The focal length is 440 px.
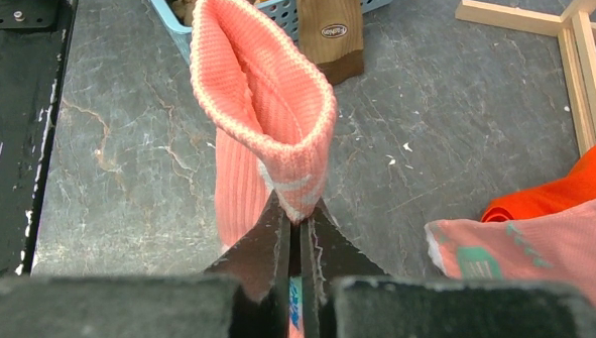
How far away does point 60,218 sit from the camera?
38.9 cm

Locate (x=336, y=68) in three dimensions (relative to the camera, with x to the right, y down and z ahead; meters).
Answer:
(0.041, -0.108, 0.463)

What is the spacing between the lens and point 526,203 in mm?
405

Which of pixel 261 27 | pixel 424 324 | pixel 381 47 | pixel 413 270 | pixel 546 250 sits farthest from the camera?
pixel 381 47

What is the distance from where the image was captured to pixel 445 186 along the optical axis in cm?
43.3

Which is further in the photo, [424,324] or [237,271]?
[237,271]

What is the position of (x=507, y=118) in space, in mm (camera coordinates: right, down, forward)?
(232, -56, 475)

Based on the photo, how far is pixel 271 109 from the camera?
0.436 ft

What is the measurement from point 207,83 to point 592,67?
49.3 cm

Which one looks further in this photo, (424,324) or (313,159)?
(313,159)

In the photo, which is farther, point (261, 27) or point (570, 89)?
point (570, 89)

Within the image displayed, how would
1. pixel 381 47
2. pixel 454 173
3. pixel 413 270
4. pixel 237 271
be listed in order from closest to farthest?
pixel 237 271 < pixel 413 270 < pixel 454 173 < pixel 381 47

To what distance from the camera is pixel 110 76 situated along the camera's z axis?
45.8 centimetres

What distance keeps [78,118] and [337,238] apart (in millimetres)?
410

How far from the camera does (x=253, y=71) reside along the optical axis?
0.133 m

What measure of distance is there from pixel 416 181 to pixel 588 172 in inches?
6.01

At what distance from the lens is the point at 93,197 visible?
1.309 ft

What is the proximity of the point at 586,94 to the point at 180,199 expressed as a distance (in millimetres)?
448

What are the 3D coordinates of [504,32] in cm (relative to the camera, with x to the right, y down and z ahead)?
(25.8, -17.0, 53.2)

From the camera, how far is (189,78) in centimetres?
46.5

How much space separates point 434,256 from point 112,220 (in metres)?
0.288

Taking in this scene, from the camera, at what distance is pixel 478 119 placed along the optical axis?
47.1 cm

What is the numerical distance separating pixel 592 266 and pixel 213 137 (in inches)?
12.87
